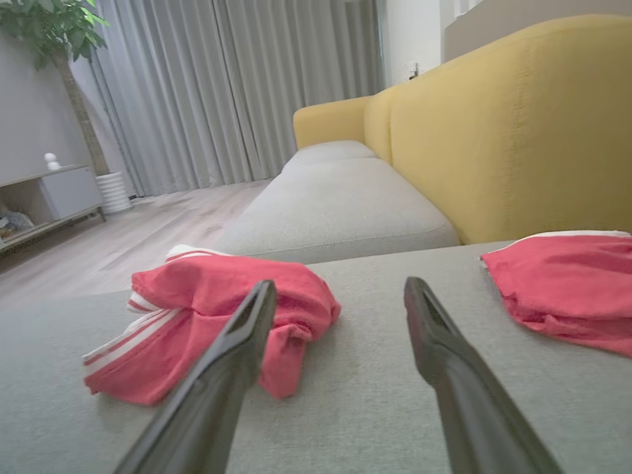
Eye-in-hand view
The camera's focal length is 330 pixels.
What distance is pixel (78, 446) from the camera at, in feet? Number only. 0.7
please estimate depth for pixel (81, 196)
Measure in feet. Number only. 8.7
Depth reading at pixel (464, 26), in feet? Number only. 4.4
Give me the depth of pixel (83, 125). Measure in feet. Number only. 9.9
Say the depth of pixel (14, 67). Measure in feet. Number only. 8.6
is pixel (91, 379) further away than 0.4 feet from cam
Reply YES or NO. YES.
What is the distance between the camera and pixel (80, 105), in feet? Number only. 9.8
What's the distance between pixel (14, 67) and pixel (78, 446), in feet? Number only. 11.6
